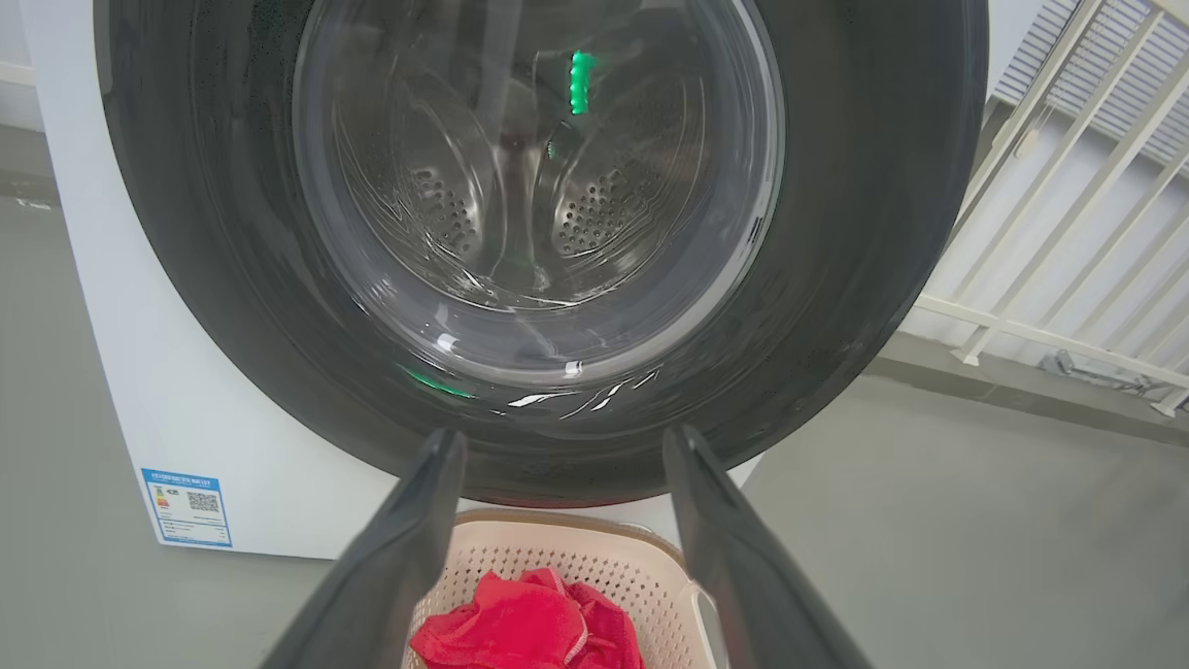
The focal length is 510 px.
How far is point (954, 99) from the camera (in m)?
0.261
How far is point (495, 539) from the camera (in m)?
0.503
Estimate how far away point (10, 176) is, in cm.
85.8
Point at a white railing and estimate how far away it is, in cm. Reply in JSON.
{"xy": [1079, 271], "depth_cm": 143.3}
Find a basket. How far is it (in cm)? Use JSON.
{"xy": [611, 555], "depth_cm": 52.9}
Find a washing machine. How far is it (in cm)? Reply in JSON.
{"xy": [547, 225], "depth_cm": 39.3}
